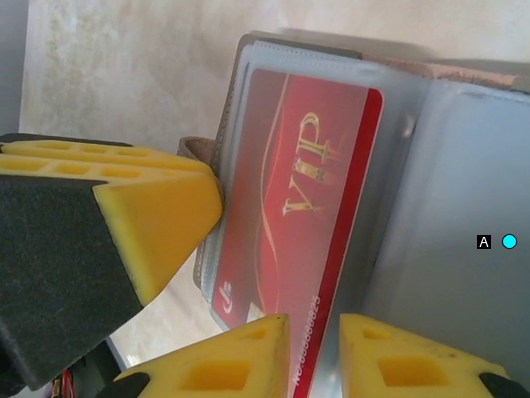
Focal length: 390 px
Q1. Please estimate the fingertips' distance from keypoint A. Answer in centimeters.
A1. 4.9 cm

